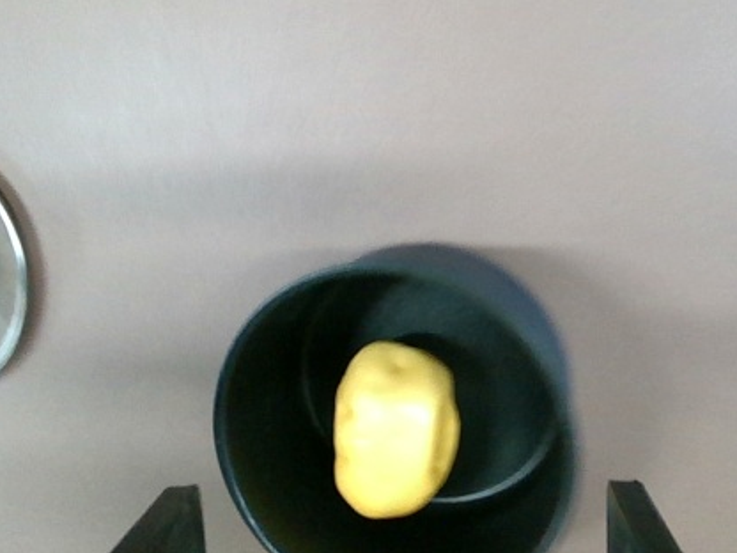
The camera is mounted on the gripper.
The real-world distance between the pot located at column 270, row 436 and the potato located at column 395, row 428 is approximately 7.8 cm.
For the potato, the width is 6.6 cm.
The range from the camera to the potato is 32.4 cm.
